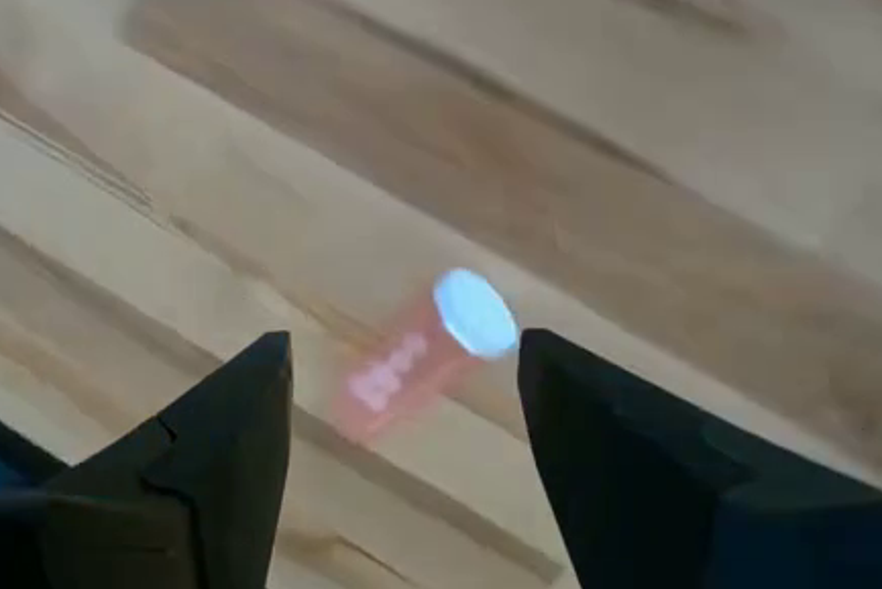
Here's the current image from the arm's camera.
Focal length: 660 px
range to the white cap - 8 inches
